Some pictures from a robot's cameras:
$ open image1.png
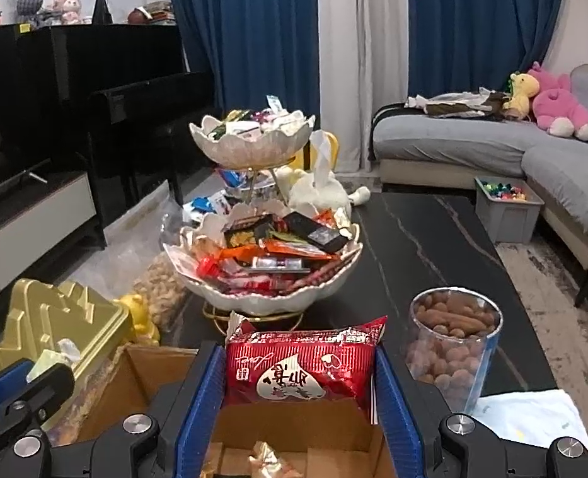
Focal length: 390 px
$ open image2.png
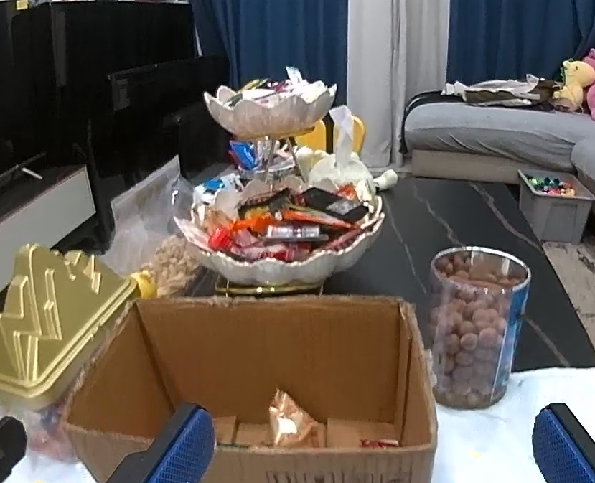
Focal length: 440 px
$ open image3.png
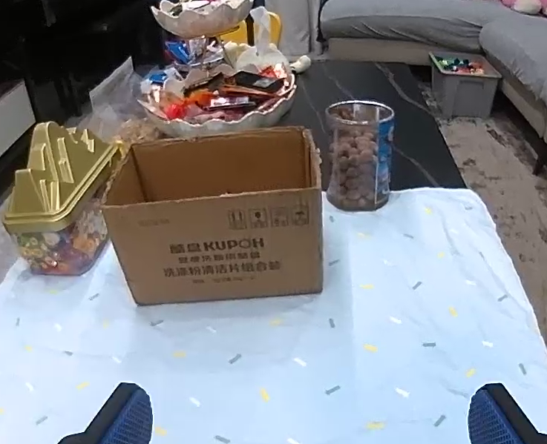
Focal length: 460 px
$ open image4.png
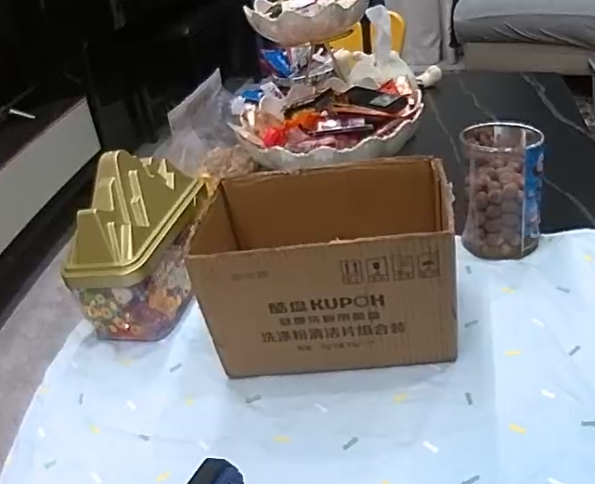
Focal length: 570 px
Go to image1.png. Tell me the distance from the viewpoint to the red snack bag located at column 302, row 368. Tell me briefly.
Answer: It's 11 centimetres away.
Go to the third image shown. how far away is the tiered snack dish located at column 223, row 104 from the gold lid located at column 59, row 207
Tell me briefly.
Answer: ~33 centimetres
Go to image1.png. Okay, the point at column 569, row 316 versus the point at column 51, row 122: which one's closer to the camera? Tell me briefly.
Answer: I'd say the point at column 569, row 316.
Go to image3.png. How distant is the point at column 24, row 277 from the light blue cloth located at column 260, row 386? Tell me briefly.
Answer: About 41 centimetres, straight-line.
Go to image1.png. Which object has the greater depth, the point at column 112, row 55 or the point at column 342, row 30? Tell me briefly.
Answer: It would be the point at column 342, row 30.
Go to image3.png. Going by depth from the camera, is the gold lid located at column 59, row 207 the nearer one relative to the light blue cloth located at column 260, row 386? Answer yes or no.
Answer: no
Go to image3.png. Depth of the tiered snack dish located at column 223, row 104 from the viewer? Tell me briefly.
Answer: That's 76 centimetres.
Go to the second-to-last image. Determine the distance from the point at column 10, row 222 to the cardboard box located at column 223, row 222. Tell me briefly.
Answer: approx 33 centimetres
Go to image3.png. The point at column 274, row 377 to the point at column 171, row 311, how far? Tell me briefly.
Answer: The distance is about 16 centimetres.
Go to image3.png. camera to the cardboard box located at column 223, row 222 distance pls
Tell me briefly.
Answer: That's 47 centimetres.
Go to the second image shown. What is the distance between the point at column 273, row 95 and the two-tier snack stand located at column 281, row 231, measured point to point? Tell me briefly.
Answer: approx 18 centimetres
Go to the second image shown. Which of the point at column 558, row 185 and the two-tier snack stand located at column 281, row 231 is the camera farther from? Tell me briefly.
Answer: Probably the point at column 558, row 185.
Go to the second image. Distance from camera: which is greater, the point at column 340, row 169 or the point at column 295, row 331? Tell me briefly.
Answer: My answer is the point at column 340, row 169.
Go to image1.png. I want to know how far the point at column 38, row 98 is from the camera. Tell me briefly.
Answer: Depth: 146 centimetres.
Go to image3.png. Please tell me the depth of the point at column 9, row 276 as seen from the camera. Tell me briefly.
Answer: Its depth is about 62 centimetres.
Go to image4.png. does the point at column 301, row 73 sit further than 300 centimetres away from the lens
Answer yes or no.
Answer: no
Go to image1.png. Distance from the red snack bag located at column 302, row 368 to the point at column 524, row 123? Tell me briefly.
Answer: Close to 241 centimetres.
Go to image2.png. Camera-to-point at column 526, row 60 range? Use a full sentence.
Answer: The camera is 224 centimetres from the point at column 526, row 60.
